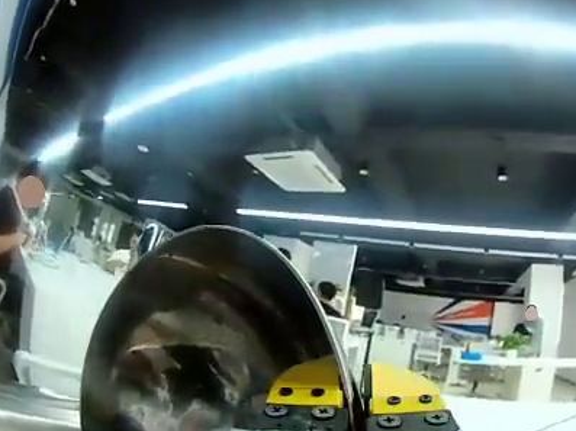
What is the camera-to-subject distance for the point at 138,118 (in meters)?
3.561

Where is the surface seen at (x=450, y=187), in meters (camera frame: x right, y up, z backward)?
(1.879, 0.325, -3.206)

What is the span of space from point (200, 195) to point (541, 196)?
512.9 cm

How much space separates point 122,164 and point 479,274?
6.618 metres

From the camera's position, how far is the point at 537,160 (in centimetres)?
227.2

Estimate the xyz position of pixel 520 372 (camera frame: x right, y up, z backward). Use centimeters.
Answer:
(231.8, -172.9, -222.9)

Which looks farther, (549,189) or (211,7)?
(549,189)

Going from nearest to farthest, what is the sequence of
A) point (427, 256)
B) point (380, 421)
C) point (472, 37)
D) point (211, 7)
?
point (380, 421) < point (472, 37) < point (211, 7) < point (427, 256)

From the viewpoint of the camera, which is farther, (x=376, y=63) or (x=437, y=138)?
(x=437, y=138)

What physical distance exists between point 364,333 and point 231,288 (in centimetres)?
385.1

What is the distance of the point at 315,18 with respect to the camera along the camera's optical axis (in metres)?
1.865

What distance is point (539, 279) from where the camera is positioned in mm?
3673

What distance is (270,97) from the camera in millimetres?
2744

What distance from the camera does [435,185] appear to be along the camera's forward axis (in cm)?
325.0

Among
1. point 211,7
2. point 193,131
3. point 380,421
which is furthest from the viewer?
point 193,131

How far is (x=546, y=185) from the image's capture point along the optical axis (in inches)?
99.27

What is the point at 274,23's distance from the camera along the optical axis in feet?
6.559

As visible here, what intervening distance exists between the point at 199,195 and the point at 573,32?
5.383m

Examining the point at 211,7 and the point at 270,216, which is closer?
the point at 211,7

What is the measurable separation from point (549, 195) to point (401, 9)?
2.832 meters

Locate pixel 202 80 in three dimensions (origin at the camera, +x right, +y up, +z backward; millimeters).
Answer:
(-840, 1201, -2552)

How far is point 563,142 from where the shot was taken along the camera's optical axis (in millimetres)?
1922

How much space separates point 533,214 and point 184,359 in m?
4.326
